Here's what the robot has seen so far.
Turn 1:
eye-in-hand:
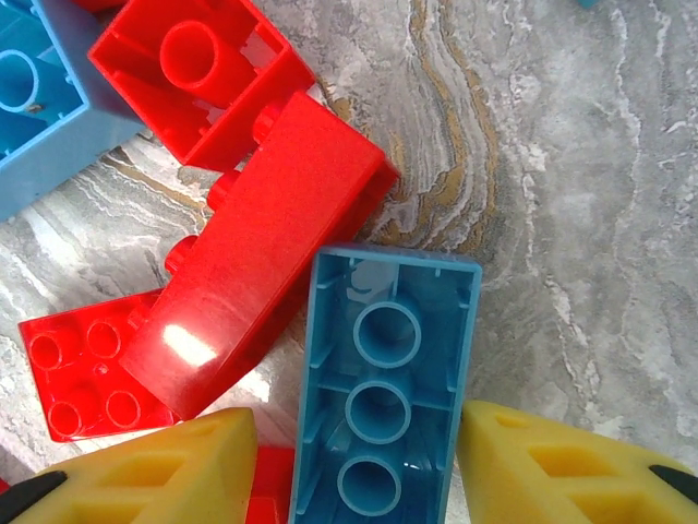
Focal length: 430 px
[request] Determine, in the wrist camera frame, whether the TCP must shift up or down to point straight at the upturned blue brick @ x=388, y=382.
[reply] Up
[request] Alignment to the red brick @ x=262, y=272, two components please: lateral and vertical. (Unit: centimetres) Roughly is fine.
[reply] Left 2 cm, up 4 cm
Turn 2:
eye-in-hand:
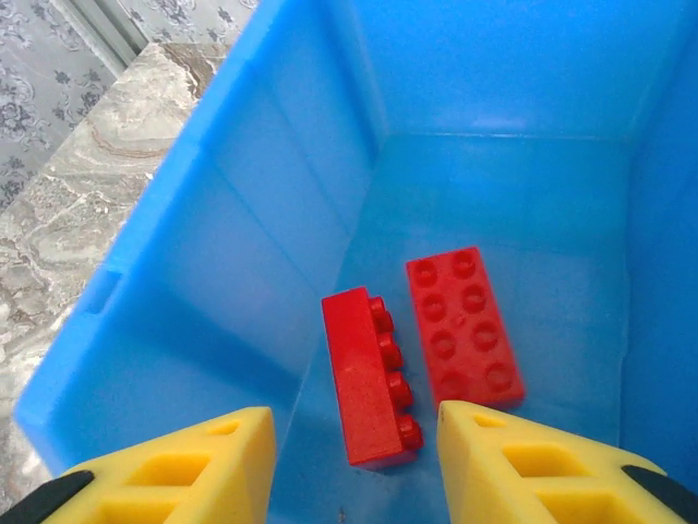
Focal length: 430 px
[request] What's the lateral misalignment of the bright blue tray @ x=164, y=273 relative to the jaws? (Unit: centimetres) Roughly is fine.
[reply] Left 5 cm
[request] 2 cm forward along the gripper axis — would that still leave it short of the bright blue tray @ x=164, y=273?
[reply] Yes
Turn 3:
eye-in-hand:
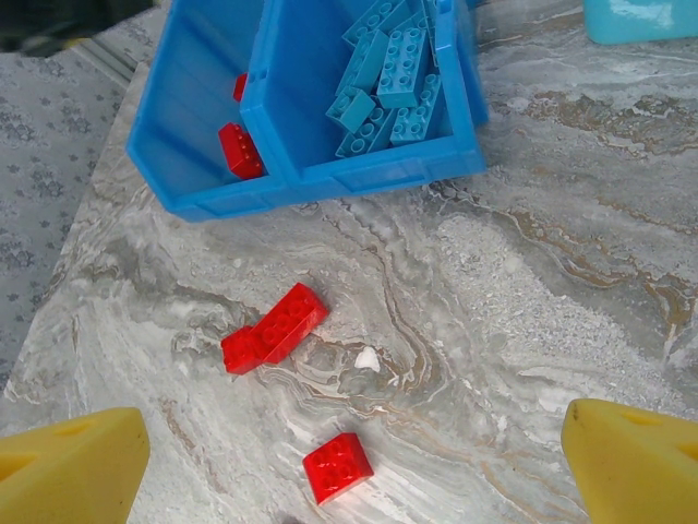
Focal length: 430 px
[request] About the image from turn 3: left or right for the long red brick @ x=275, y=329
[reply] Left
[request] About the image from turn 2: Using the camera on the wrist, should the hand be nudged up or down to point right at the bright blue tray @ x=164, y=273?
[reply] Up
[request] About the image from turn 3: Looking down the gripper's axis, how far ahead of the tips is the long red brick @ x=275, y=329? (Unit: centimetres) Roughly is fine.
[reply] 23 cm
